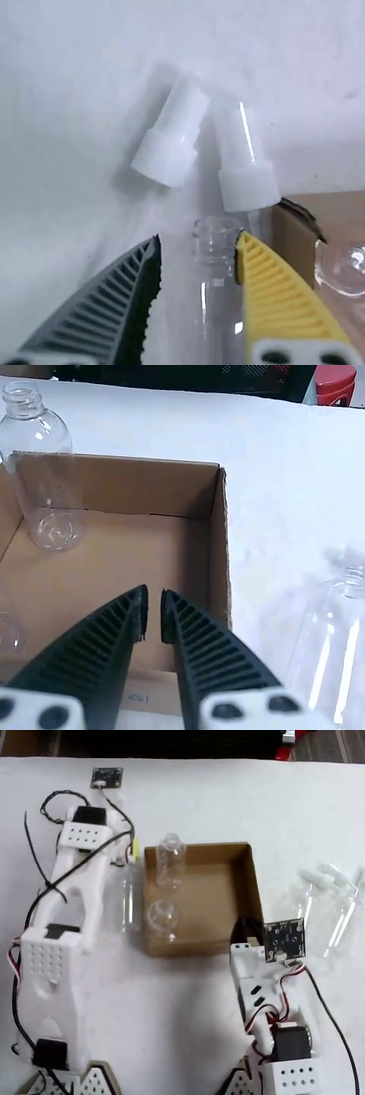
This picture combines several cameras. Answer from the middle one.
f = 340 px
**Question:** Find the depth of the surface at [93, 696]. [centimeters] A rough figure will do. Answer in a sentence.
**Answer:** I'd say 8cm.

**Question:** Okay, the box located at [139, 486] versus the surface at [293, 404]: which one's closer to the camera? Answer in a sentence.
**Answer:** The nearer one is the box located at [139, 486].

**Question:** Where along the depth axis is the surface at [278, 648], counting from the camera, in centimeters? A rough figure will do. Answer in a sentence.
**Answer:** That's 22cm.

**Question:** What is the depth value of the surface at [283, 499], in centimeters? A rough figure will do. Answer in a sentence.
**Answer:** The surface at [283, 499] sits about 32cm away.

